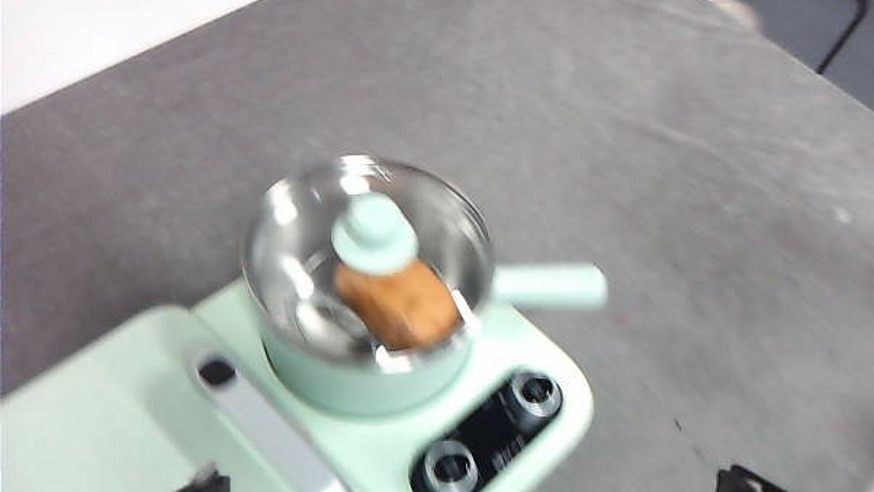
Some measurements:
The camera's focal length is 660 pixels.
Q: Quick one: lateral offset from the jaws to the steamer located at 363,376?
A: 6.6 cm to the left
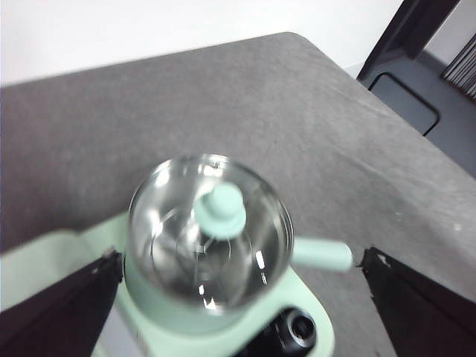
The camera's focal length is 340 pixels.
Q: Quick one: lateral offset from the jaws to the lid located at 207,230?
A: 3.2 cm to the left
